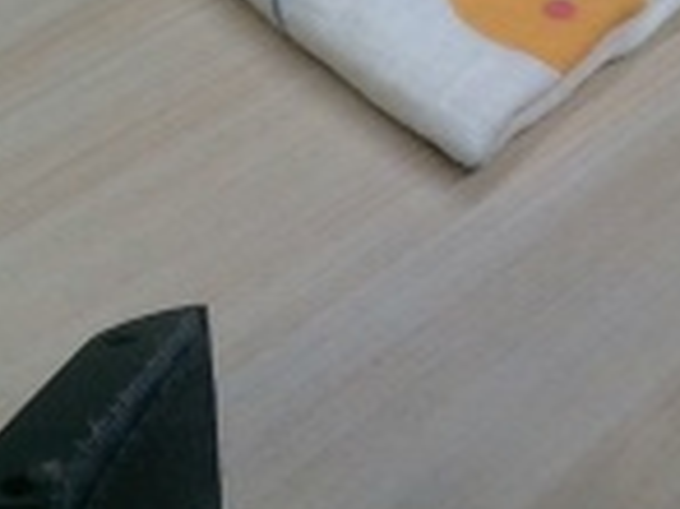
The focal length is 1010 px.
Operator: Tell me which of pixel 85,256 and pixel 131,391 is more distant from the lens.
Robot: Pixel 85,256.
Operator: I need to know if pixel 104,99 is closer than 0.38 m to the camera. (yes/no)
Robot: Yes.
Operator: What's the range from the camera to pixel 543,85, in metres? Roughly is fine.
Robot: 0.17 m.
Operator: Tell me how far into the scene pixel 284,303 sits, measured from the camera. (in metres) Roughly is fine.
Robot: 0.15 m.
